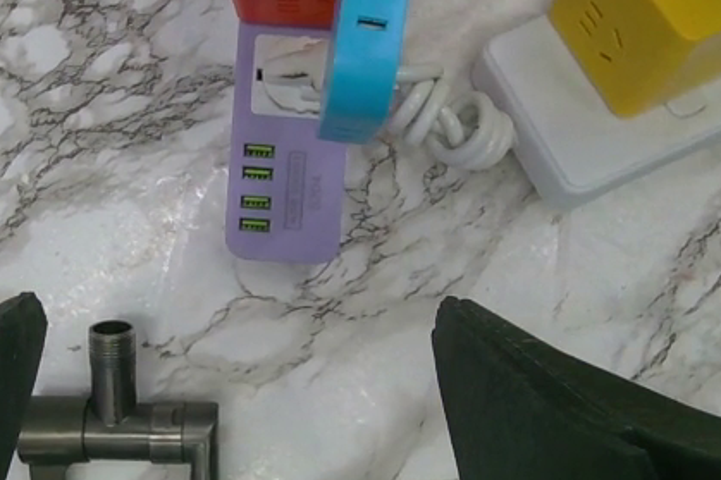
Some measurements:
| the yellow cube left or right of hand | Right. |
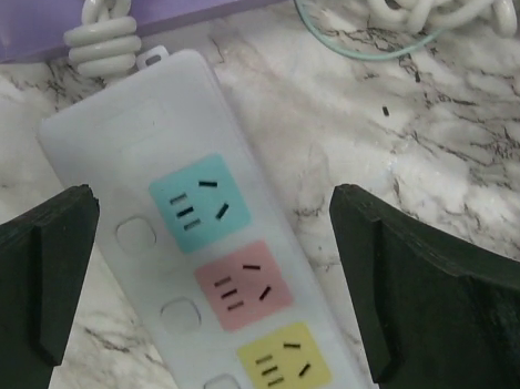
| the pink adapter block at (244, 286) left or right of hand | Right. |
